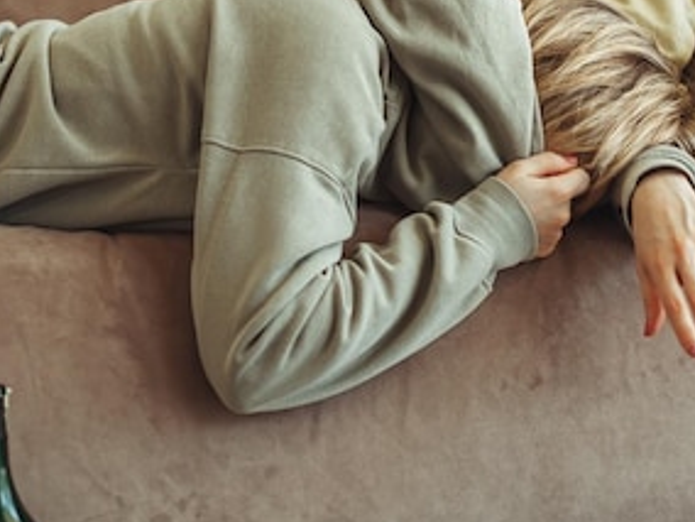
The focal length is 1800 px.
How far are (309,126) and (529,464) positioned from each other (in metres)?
0.37

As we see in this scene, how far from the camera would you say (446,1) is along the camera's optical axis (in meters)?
1.64

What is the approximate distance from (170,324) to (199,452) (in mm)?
114

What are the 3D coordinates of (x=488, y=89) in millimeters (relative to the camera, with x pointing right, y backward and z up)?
(127, -1626, 155)

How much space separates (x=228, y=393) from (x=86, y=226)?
0.27 metres

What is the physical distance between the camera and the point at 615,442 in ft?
5.41

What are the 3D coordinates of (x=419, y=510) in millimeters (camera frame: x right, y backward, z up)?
(65, -1613, -225)

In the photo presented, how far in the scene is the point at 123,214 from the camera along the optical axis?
1673mm

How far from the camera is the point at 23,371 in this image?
1531mm

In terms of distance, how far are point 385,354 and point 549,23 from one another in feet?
1.24

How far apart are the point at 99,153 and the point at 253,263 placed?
25 cm

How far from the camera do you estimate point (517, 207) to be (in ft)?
5.20

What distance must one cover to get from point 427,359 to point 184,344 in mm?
216

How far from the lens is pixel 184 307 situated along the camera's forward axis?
1.58 meters

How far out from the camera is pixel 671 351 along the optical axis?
166 centimetres

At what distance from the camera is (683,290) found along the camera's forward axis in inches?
60.8

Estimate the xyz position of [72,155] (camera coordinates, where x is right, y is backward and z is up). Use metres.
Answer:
(-0.25, -1.67, 0.10)

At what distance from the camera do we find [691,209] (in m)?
1.59
